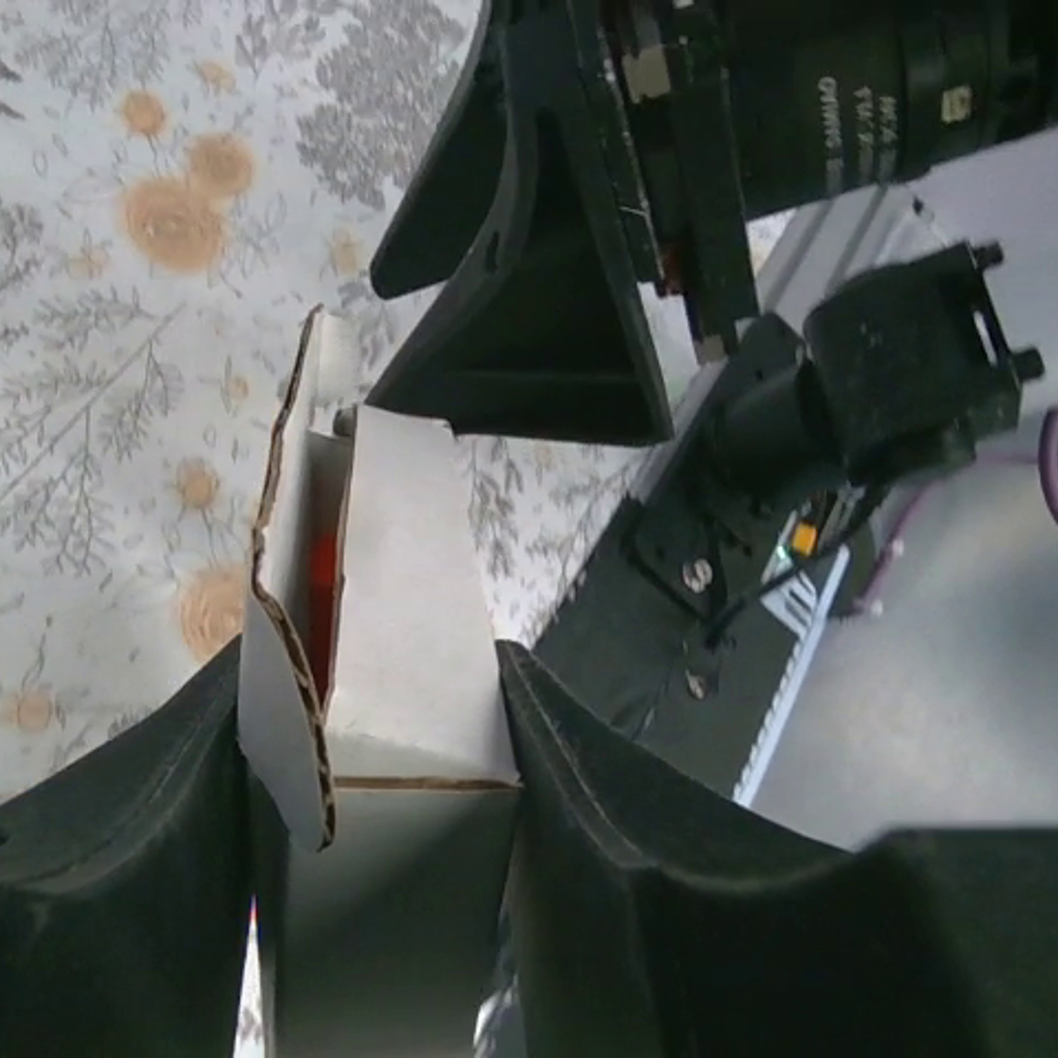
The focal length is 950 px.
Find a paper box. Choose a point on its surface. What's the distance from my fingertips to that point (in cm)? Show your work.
Where the fingertips would meet: at (385, 658), depth ≈ 14.9 cm
Paper box: at (378, 743), depth ≈ 10.8 cm
Ahead = object depth − fingertip depth = 10.8 − 14.9 = -4.1 cm
Right of the fingertips ≈ 0.0 cm
Down from the fingertips ≈ 0.5 cm
Straight-line distance = √(ahead² + right² + down²) = √((-4.1)² + 0.0² + 0.5²) = 4.1 cm
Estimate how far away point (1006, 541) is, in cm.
58.5
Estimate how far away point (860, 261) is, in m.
0.612
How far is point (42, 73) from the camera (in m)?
0.398
